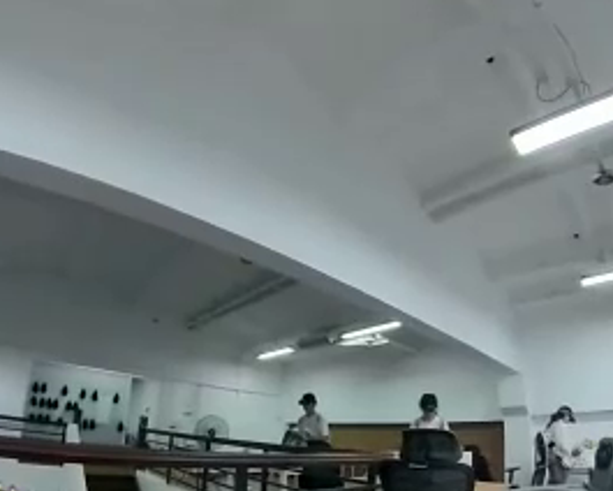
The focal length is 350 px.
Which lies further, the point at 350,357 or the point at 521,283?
the point at 350,357

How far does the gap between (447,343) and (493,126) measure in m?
2.06

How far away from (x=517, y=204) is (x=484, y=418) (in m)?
2.97

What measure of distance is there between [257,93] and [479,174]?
212.4 cm

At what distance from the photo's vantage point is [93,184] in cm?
146.5

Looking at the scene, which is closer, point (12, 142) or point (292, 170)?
point (12, 142)

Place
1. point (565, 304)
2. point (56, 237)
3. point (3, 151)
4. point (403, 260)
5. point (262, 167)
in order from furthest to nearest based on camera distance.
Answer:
1. point (565, 304)
2. point (56, 237)
3. point (403, 260)
4. point (262, 167)
5. point (3, 151)

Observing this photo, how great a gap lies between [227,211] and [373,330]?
4.05 meters

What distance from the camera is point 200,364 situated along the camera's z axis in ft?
17.22

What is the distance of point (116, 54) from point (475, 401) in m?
5.51

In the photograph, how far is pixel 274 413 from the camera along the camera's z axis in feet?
17.02

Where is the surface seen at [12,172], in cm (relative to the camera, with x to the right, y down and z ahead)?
(-128.1, -41.5, 132.5)

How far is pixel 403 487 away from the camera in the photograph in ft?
4.58

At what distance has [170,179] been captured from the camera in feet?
5.66

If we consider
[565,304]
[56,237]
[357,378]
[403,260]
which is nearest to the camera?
[403,260]

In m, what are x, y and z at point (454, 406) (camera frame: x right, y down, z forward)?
(2.252, 2.253, 4.569)

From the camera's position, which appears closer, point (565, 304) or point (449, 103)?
point (449, 103)

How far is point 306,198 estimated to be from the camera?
7.962 ft

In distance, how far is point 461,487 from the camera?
1231 millimetres

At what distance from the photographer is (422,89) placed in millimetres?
2700

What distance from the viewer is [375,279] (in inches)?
102.15

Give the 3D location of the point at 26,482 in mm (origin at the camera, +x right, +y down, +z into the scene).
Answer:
(-4195, 3181, 3379)

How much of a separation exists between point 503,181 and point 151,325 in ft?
18.10
